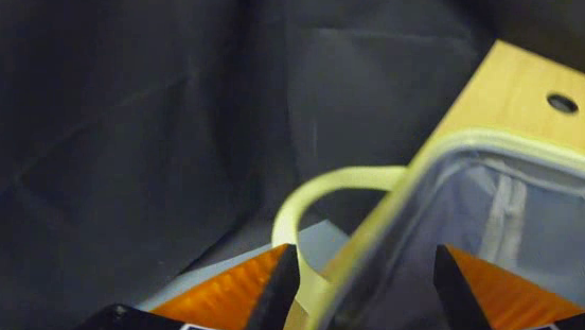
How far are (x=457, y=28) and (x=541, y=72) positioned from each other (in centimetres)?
18.6

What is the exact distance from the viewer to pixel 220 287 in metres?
0.12

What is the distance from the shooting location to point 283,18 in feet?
1.95

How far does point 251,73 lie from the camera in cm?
62.2

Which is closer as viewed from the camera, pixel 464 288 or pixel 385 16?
pixel 464 288

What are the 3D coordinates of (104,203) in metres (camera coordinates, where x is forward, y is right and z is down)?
(0.547, -0.343, 0.093)

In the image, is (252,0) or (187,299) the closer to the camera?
(187,299)

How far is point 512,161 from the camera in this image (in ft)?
0.89

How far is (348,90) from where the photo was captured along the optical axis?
26.83 inches

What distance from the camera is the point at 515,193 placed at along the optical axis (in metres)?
0.26

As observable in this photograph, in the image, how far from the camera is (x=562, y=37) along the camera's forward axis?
15.49 inches

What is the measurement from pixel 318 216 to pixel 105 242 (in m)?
0.65

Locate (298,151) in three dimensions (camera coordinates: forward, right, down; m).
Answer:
(0.842, 0.014, -0.038)

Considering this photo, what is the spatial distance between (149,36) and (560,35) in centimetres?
65.8

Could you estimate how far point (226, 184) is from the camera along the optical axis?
0.76 metres

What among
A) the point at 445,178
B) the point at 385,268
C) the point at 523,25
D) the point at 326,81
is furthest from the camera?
the point at 326,81

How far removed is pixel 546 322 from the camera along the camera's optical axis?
7.2 cm

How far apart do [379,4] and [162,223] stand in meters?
0.66

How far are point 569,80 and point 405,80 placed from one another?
0.32 meters

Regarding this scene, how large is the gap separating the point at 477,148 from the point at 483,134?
0.61 inches

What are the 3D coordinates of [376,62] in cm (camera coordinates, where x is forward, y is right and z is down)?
(62.0, 16.2, -22.8)

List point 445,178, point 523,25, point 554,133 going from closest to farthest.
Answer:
point 445,178, point 554,133, point 523,25
